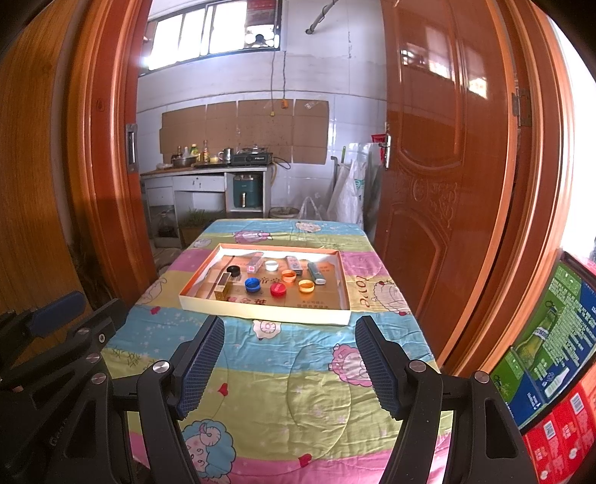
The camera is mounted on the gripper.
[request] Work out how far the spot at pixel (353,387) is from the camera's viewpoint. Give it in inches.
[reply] The depth is 10.2in.
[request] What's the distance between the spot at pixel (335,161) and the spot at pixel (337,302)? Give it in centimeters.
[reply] ~196.8cm
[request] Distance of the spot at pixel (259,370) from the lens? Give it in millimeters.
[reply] Roughly 282mm from the viewpoint.
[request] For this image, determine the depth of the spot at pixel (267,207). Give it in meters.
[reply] Close to 2.039m.
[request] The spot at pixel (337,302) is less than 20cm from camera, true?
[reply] No.
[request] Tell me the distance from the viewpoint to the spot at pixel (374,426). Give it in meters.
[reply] Looks like 0.201m.
